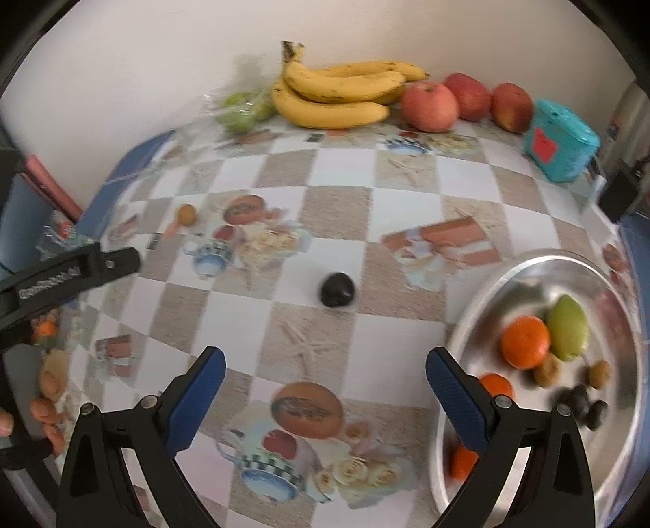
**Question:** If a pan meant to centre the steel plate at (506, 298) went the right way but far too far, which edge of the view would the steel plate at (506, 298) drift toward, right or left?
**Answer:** left

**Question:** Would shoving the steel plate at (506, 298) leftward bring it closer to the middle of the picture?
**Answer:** yes

